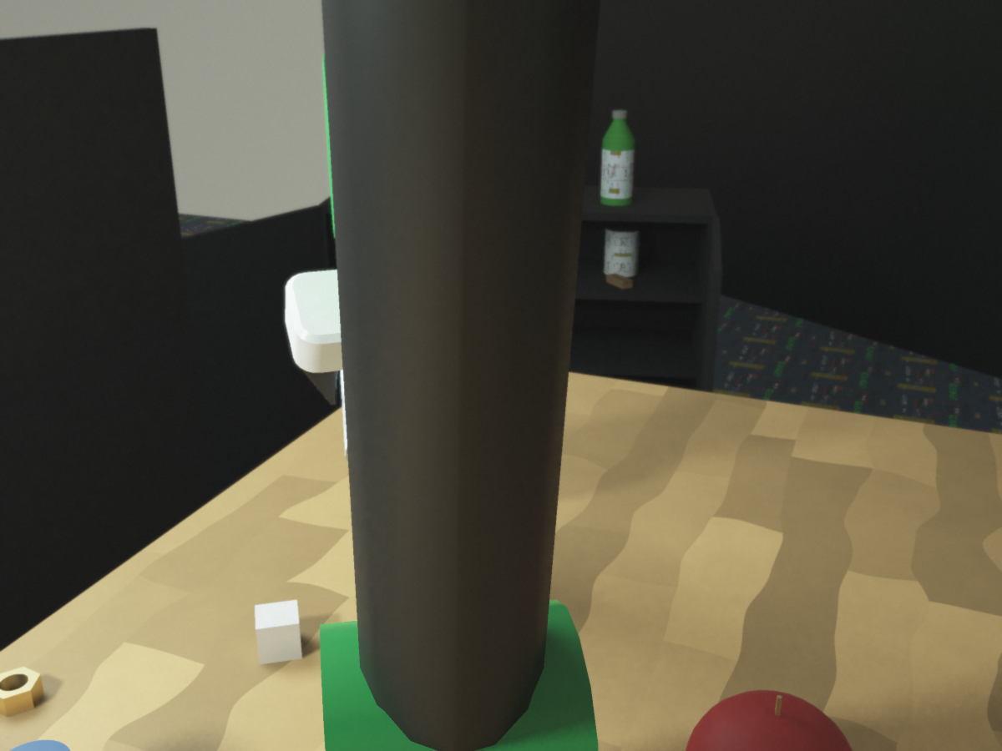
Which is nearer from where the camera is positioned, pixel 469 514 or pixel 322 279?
pixel 469 514

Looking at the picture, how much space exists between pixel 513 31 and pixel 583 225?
7.218 feet

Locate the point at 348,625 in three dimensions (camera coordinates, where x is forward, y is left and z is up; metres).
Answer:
(0.421, 0.062, -0.102)

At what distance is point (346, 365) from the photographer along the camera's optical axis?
313 mm

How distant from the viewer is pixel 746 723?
1.607 feet

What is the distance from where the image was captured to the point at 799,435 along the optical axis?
0.969 meters

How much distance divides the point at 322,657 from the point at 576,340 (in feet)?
6.665

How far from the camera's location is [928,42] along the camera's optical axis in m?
3.526

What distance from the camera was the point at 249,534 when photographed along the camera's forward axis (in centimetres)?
80.1

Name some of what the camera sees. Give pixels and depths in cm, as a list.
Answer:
- nut [19, 691]: 60.7 cm

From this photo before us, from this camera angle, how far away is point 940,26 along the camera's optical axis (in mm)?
3481

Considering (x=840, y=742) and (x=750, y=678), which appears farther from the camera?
(x=750, y=678)

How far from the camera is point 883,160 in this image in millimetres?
3759

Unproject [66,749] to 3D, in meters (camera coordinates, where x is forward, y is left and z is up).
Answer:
(0.409, 0.172, -0.148)

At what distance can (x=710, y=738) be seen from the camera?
1.621 feet

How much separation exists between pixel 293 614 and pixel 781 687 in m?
0.307

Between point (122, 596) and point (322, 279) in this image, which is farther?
point (122, 596)

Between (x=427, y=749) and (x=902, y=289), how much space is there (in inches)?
149.03
